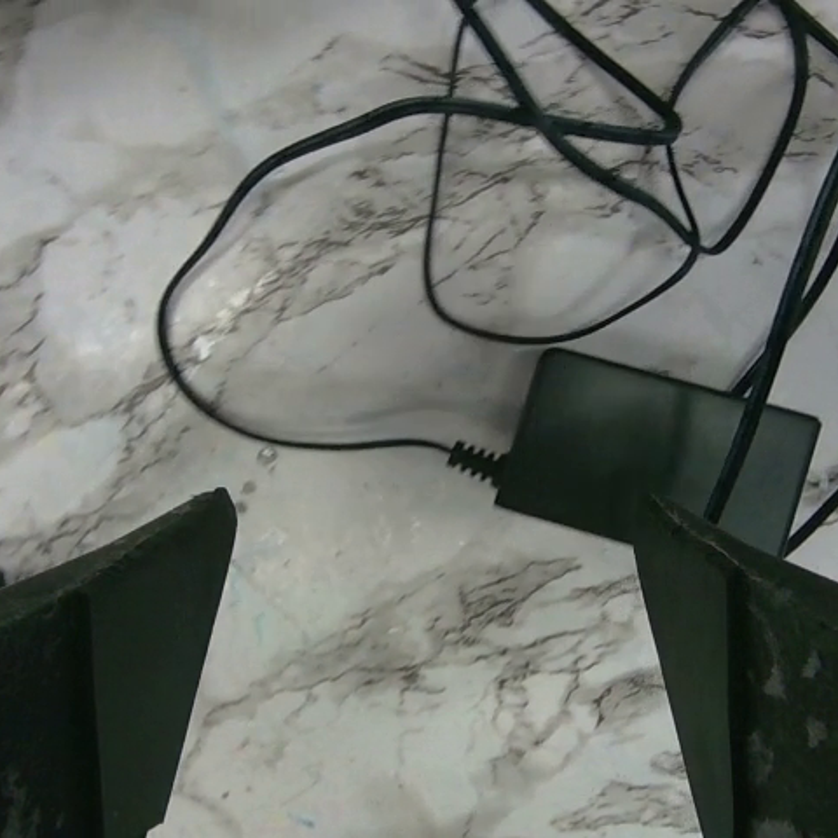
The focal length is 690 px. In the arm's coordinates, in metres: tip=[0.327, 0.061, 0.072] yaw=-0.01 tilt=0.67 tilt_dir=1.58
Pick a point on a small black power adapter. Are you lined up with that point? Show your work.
Small black power adapter: at (610, 435)
Going straight down, the gripper lands at: (443, 451)
Gap right in the image ≈ 0.043 m
Gap up in the image ≈ 0.011 m
Image right, in the arm's axes = (cos(yaw), sin(yaw)) = (cos(-0.01), sin(-0.01)) = (1.000, -0.010)
Image up, in the arm's axes = (-sin(yaw), cos(yaw)) = (0.010, 1.000)
Move = gap right * image right + gap up * image up = 0.043 * (1.000, -0.010) + 0.011 * (0.010, 1.000) = (0.043, 0.011) m
New position = tip + move = (0.327, 0.061) + (0.043, 0.011) = (0.370, 0.072) m
Length of the move = sqrt(0.043^2 + 0.011^2) = 0.044 m
Lined up (within 0.02 m)? 0.044 >= 0.02, so no
